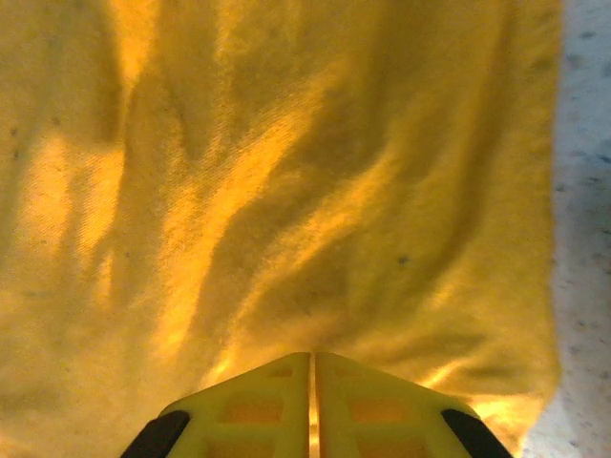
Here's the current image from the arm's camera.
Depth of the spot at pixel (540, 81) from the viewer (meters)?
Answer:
0.083 m
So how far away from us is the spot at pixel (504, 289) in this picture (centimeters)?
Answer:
9.9 cm
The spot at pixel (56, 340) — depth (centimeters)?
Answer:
12.4 cm
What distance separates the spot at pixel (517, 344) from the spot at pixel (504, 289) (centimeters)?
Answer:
1.8 cm
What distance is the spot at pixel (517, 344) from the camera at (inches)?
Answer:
4.1 in
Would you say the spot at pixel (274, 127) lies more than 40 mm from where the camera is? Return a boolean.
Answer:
true
